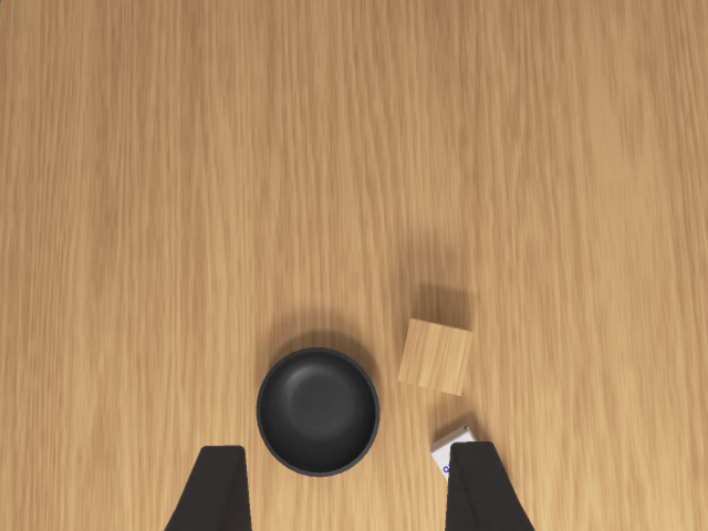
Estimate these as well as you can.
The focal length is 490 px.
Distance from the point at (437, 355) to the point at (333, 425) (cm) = 10
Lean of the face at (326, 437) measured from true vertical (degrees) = 86
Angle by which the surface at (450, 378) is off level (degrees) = 0
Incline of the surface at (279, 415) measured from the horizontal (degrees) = 37
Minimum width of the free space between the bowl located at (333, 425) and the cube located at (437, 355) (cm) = 2
